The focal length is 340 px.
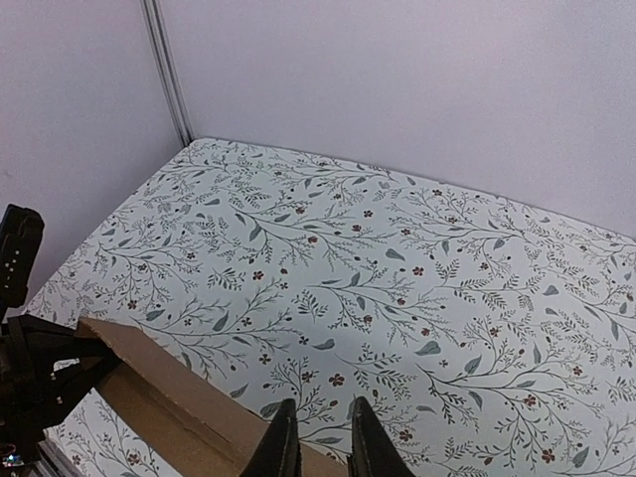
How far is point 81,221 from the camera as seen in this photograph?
61.4 centimetres

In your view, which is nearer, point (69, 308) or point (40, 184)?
point (69, 308)

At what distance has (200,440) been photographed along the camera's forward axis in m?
0.174

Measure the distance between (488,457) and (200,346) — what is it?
38.2 cm

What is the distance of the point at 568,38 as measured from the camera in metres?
0.346

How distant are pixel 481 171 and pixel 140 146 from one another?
0.752 meters

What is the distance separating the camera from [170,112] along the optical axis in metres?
0.778

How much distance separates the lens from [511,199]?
0.579m

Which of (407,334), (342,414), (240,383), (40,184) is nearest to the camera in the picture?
(342,414)

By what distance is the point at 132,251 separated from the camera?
547 millimetres

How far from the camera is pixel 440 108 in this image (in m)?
0.530

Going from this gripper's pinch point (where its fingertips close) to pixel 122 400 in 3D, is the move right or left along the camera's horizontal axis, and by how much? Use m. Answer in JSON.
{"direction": "left", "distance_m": 0.139}

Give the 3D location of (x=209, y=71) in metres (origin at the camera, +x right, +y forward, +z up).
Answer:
(-0.248, 0.675, 0.372)

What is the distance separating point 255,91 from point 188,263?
1.278 feet

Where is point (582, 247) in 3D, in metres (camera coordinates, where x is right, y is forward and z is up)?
(0.472, 0.480, -0.021)

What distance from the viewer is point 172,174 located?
0.713 meters

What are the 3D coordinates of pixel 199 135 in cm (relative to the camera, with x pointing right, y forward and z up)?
(-31.7, 83.4, 26.6)

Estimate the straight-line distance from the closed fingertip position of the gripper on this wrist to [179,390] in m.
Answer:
0.103

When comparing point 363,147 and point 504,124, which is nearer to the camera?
point 504,124

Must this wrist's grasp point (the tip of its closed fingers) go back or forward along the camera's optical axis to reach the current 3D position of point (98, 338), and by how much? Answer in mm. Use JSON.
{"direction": "forward", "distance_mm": 101}

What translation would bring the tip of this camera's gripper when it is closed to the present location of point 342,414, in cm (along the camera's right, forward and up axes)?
(2.5, 25.3, -14.9)

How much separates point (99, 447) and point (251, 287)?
315 mm

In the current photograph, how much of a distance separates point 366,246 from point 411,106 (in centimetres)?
26.2

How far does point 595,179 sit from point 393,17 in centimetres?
45.2

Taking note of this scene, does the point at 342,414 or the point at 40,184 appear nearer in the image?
the point at 342,414

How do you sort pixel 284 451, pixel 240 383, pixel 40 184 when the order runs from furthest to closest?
1. pixel 40 184
2. pixel 240 383
3. pixel 284 451

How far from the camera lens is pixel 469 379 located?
35.9 cm
